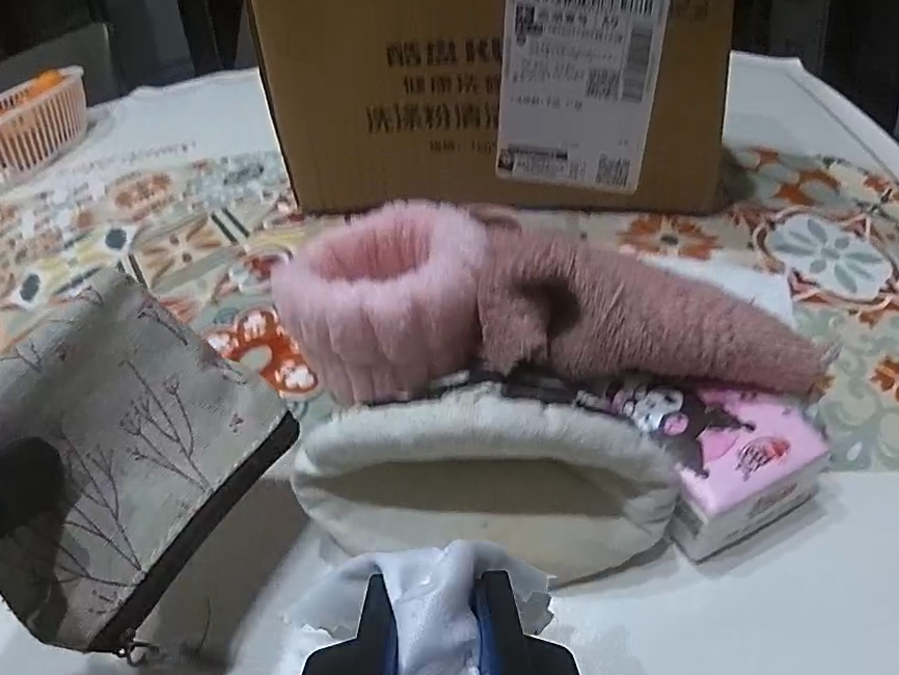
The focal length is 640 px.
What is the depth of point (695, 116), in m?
0.266
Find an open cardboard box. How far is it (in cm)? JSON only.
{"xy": [499, 62], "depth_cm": 26.4}
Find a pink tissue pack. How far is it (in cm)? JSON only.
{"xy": [748, 478], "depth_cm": 16.2}
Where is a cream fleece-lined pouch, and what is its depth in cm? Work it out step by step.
Pixel: (479, 488)
Edge pixels: (295, 449), (677, 506)
Apparent span = sqrt((677 - 295)^2 + (506 - 449)^2) = 386 px
Physical span ≈ 10.5 cm
Depth = focal length * physical span / apparent span = 640 * 10.5 / 386 = 17.4 cm
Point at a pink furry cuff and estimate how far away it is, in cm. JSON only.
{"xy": [385, 301], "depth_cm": 19.6}
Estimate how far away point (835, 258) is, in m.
0.277
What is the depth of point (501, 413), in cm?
15.0
